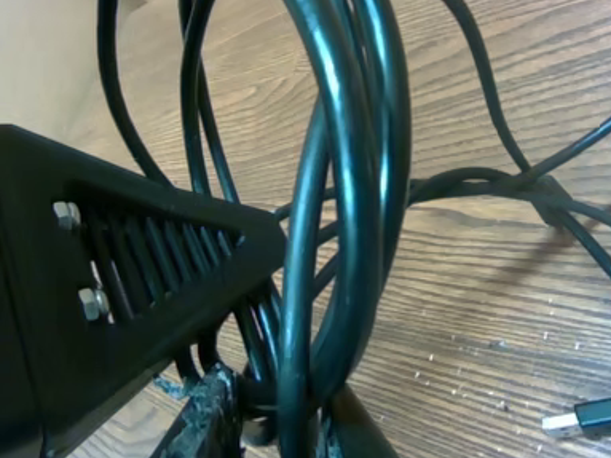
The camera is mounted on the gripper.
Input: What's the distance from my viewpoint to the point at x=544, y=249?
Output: around 9.4 inches
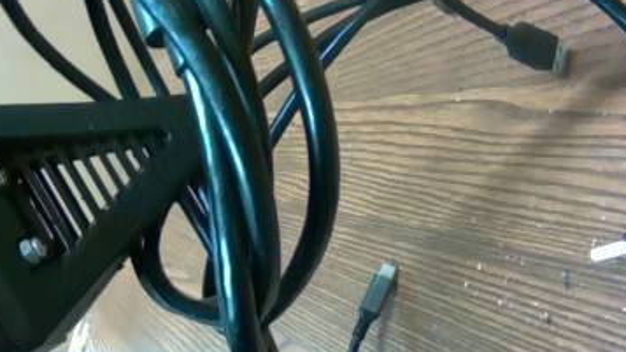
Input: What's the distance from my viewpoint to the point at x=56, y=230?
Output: around 5.5 inches
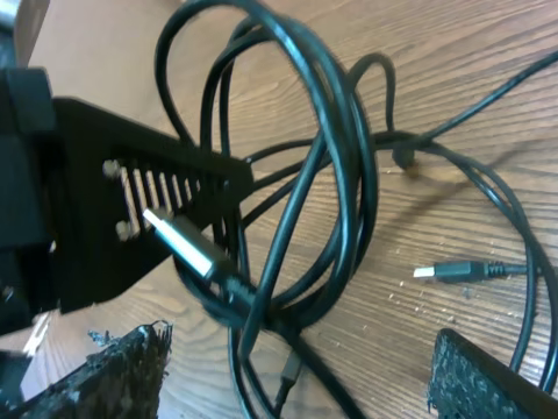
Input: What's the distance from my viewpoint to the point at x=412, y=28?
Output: around 12.8 inches
